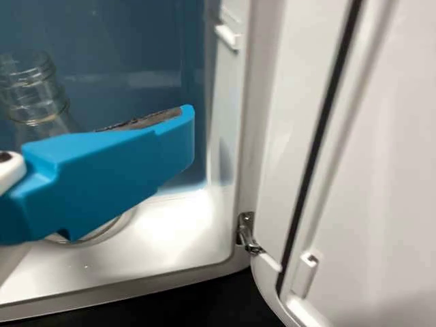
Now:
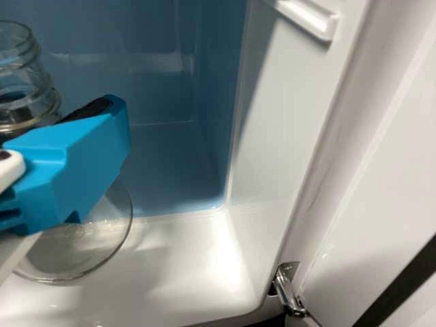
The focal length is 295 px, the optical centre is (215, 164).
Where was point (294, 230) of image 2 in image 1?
[242, 183]
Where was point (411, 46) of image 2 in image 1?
[276, 49]
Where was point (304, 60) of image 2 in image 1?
[230, 63]
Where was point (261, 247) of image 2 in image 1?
[227, 206]
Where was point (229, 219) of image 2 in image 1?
[211, 196]
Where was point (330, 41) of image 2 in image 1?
[237, 50]
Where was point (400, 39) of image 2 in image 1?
[270, 45]
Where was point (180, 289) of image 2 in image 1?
[171, 247]
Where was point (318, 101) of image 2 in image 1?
[237, 87]
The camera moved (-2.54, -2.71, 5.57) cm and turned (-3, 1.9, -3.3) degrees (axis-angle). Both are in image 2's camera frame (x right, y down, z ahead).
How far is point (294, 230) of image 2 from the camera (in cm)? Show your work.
Same point in image 1: (242, 183)
Lens distortion: small
Corrected for the turn = (242, 183) rotated by (3, -1.9, 3.3) degrees = (231, 169)
Disparity in x = 231 - 294 = -63 px
Pixels from centre = 231 - 215 = 16 px
Depth = (focal length * move right - pixels from centre * move ahead) / disparity = (295 * (-2.54) - 16 * 5.57) / (-63) = (-749.3 - 89.12) / (-63) = -838.42 / (-63) = 13.3 cm
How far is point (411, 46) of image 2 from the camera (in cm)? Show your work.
Same point in image 1: (276, 49)
Lens distortion: small
Corrected for the turn = (276, 49) rotated by (3, -1.9, 3.3) degrees = (274, 35)
Disparity in x = 274 - 411 = -137 px
Pixels from centre = 274 - 215 = 59 px
Depth = (focal length * move right - pixels from centre * move ahead) / disparity = (295 * (-2.54) - 59 * 5.57) / (-137) = (-749.3 - 328.63) / (-137) = -1077.93 / (-137) = 7.9 cm
